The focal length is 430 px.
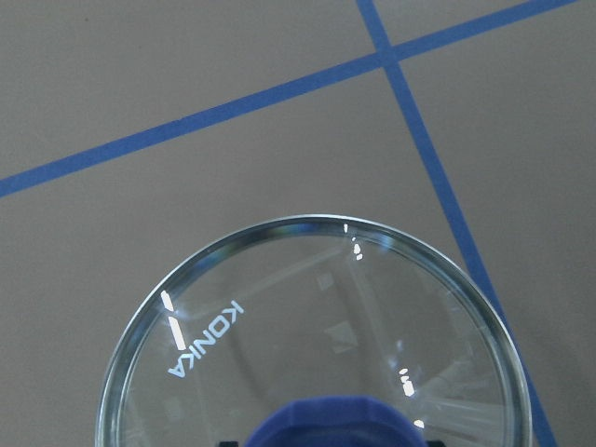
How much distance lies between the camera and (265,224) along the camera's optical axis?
19.7 centimetres

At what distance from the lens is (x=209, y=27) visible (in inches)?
10.43

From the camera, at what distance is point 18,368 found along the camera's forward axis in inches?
9.54

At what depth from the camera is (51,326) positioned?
0.245 metres

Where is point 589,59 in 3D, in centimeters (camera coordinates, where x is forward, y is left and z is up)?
(27.2, -18.5, 10.6)

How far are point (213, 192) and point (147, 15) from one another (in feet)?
0.385

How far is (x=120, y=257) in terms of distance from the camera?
0.250 metres

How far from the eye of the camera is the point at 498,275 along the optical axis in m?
0.256

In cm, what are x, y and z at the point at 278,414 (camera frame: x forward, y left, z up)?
(16.4, 0.7, -7.2)

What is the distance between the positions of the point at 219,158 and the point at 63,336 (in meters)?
0.135

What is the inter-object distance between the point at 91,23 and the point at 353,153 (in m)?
0.178

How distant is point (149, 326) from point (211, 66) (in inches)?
6.25

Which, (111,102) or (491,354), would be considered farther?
(111,102)

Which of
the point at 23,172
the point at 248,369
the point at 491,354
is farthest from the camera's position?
the point at 23,172

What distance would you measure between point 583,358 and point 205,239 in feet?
0.764

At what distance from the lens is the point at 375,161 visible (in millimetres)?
260

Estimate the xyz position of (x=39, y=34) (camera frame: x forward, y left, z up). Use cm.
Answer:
(26.1, 15.7, 11.6)

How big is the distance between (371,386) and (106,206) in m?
0.179

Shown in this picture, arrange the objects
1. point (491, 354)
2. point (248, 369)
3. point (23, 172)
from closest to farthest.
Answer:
point (491, 354), point (248, 369), point (23, 172)

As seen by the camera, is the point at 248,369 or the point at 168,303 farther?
the point at 248,369

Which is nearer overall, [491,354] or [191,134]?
[491,354]

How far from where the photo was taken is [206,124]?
259mm

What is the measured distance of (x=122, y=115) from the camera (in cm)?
25.8
